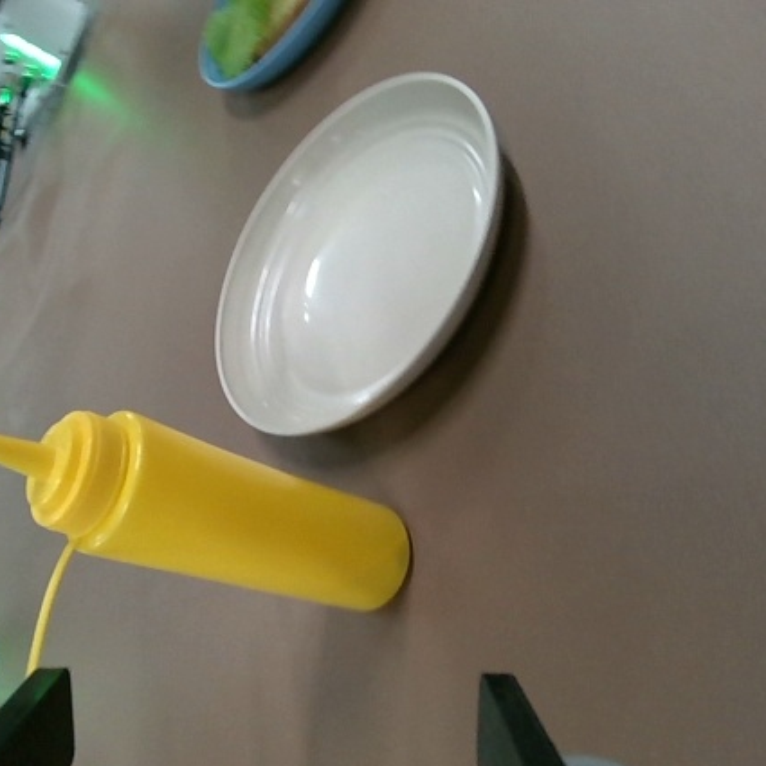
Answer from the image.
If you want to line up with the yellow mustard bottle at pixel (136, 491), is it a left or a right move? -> left
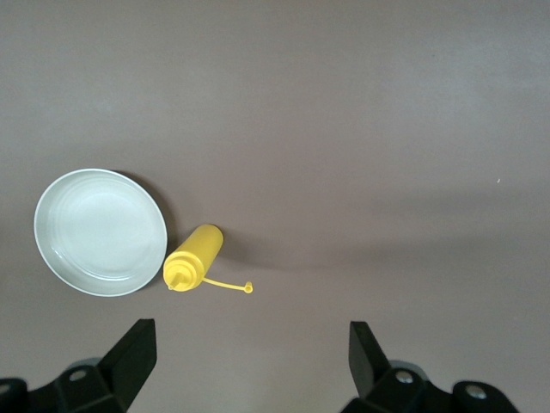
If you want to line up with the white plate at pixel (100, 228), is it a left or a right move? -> left
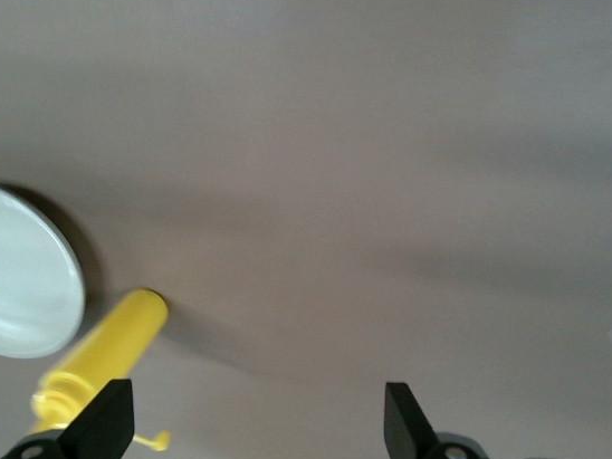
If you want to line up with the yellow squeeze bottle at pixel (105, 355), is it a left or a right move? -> left
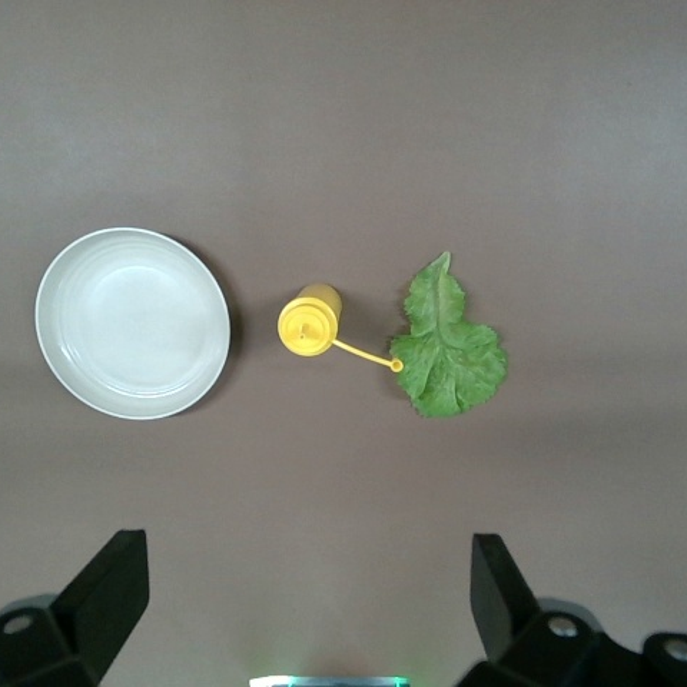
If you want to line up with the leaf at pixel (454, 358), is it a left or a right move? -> right
